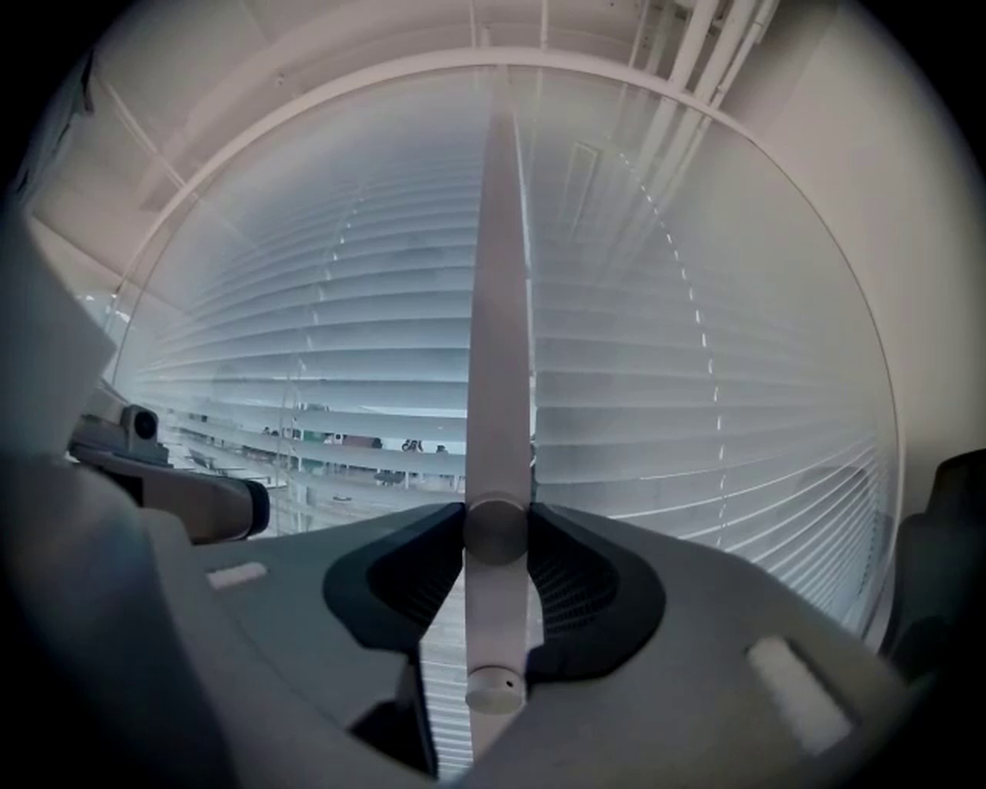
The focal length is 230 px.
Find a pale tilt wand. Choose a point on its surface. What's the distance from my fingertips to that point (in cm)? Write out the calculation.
Where the fingertips would meet: pixel (480, 502), depth ≈ 10.7 cm
Pale tilt wand: pixel (496, 386), depth ≈ 10.8 cm
Ahead = object depth − fingertip depth = 10.8 − 10.7 = 0.1 cm
Right of the fingertips ≈ 0.8 cm
Down from the fingertips ≈ -5.6 cm
Distance = √(ahead² + right² + down²) = √(0.1² + 0.8² + (-5.6)²) = 5.7 cm
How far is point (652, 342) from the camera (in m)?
0.160
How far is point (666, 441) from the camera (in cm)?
14.4
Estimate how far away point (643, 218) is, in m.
0.194
